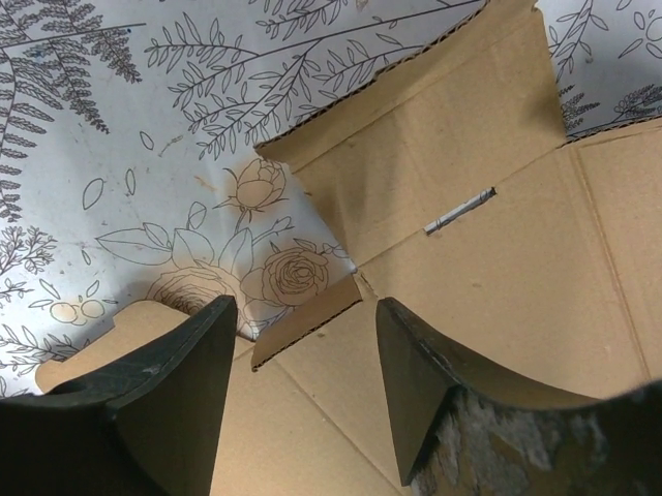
- Figure out whether the surface at (215, 85) or the surface at (576, 83) is nearer the camera. Tell me briefly.
- I'd say the surface at (215, 85).
- From where this photo was taken, how far away is the surface at (413, 470) in mm? Tell me briefly.
- The camera is 98 mm from the surface at (413, 470).
- What's the camera's distance to the surface at (283, 157) in mm? Tell me briefly.
- It's about 153 mm away.
